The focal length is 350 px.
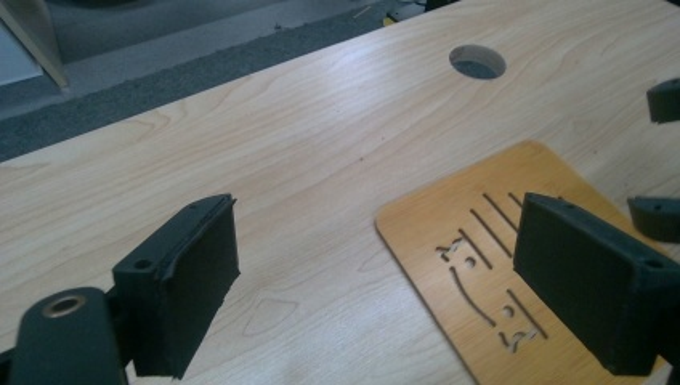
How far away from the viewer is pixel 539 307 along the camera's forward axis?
0.18m

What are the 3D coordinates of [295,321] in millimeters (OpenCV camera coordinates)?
(-23, 67, 179)

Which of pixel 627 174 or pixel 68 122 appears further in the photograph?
pixel 68 122

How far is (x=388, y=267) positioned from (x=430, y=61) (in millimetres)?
195

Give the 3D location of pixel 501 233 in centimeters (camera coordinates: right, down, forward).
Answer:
(9.6, 2.5, 20.8)

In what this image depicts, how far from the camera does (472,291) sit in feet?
0.62

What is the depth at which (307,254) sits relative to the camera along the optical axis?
0.657ft

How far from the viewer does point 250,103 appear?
10.59 inches

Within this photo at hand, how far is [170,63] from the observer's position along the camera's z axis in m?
1.22

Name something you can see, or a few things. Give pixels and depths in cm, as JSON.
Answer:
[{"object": "board", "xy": [416, 217], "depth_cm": 21.2}]

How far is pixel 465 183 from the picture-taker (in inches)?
8.89

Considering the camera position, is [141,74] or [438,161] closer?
[438,161]

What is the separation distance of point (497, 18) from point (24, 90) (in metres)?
1.38

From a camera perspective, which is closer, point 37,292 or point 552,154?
point 37,292

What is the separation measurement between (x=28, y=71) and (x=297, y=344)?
1.37 metres

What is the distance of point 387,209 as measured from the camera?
21.4cm

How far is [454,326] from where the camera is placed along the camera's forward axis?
178mm

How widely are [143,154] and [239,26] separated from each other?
1.30 m
